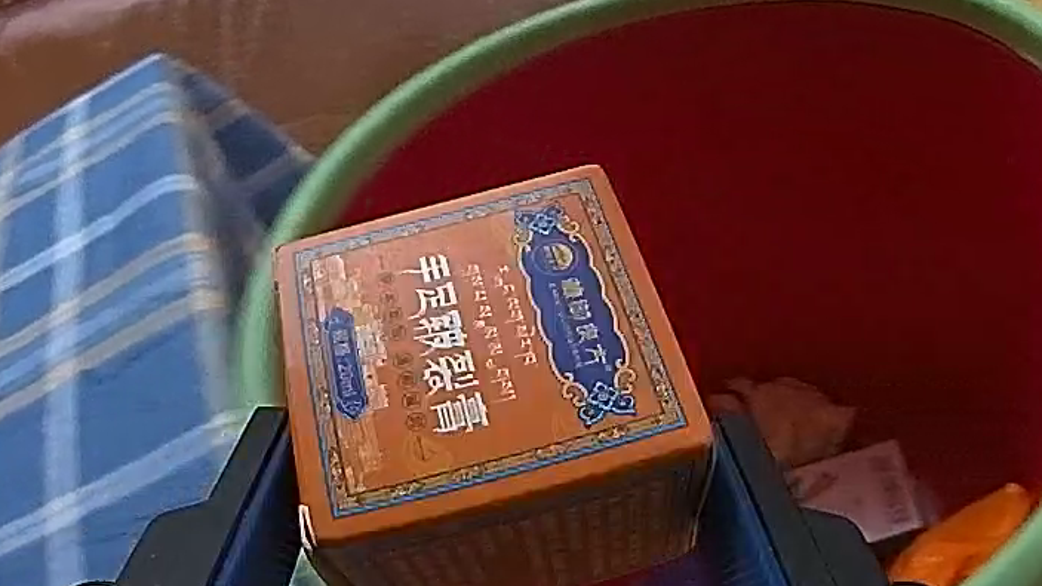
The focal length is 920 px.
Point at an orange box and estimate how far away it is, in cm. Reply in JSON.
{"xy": [479, 382], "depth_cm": 10.5}
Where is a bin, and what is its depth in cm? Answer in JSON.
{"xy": [829, 201], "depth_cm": 33.5}
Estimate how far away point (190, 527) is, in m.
0.09
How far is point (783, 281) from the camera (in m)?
0.38
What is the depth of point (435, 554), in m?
0.10
